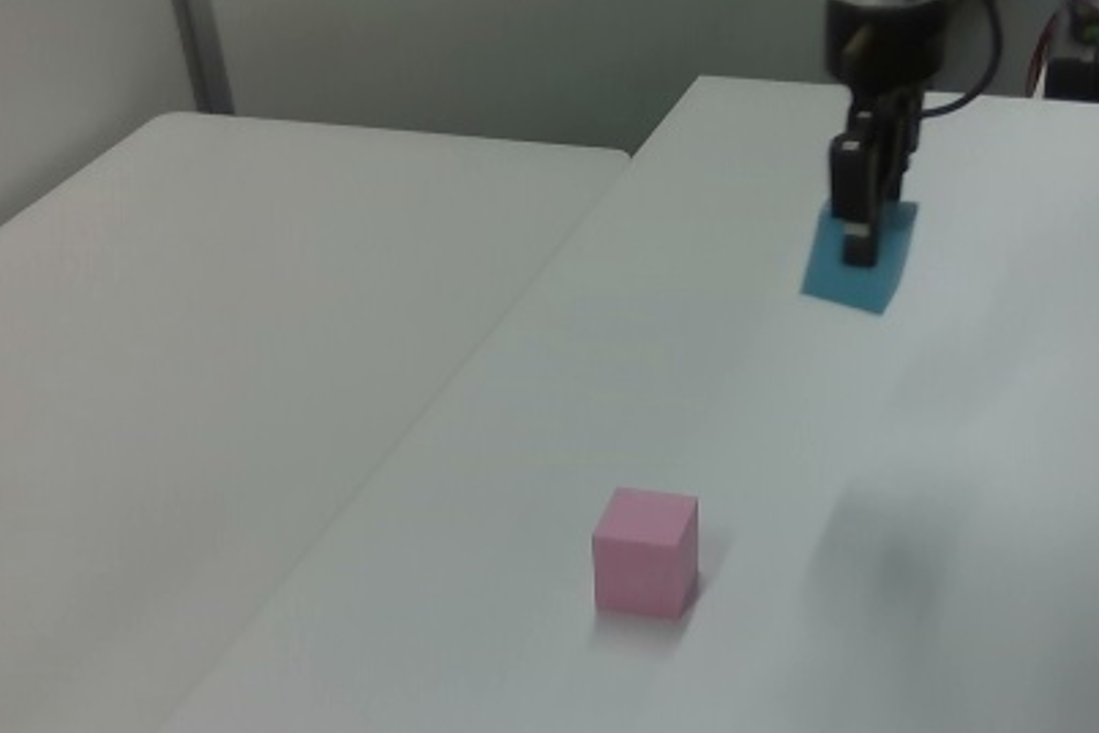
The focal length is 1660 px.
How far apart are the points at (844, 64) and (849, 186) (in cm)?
7.6
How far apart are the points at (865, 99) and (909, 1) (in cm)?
6.9
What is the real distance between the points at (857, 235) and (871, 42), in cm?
13.3
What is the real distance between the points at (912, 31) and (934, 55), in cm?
2.7
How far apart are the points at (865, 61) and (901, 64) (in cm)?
2.2
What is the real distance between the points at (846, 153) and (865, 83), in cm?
4.6
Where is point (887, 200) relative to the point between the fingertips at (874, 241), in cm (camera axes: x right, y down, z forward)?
1.1, -3.0, 0.7
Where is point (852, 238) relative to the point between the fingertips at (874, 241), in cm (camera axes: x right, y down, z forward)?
-2.1, 0.5, -3.9
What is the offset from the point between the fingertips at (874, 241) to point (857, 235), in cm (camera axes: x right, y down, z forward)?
-1.8, 0.4, -4.2
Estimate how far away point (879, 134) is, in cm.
105.6
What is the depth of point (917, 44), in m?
1.02
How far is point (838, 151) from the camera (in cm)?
104.2
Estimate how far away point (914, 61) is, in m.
1.03
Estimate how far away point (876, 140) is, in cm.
106.0
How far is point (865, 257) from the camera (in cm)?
111.2
